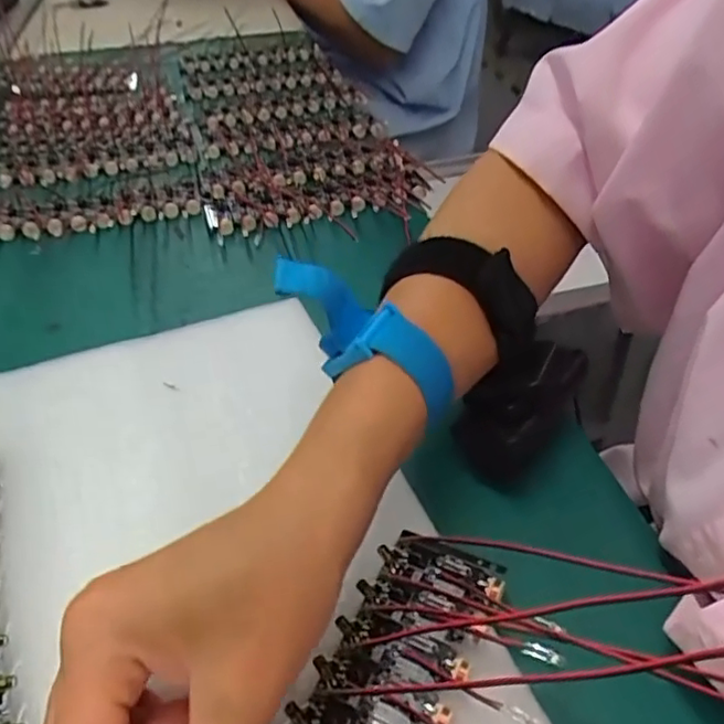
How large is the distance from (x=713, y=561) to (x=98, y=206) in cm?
44.6

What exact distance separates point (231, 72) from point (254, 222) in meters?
0.337

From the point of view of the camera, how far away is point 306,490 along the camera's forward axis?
19.3 cm

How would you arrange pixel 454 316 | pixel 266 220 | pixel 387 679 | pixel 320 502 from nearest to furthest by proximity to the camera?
pixel 320 502 < pixel 387 679 < pixel 454 316 < pixel 266 220

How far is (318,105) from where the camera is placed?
635 millimetres

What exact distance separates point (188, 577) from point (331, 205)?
1.162ft

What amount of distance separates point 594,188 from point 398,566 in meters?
0.170

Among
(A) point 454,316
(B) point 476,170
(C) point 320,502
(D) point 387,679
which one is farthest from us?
(B) point 476,170

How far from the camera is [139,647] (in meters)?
0.161

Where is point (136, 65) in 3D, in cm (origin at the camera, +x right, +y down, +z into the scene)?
(-25.1, -32.9, 73.5)

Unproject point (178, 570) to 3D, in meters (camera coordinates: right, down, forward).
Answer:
(-0.047, 0.053, 0.169)

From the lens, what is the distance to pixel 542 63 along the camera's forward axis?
0.289 meters

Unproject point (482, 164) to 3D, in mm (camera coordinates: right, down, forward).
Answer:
(52, -85, 287)

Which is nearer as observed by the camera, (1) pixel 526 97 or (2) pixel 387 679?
(2) pixel 387 679

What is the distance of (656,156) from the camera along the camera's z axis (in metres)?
0.240

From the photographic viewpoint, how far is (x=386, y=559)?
0.246m

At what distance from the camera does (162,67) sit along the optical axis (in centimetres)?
73.3

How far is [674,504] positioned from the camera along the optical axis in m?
0.237

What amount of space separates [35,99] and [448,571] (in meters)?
0.638

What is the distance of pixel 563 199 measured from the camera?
0.900ft

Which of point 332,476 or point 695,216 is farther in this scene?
point 695,216

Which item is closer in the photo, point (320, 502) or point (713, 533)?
point (320, 502)

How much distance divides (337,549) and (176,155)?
1.474 feet
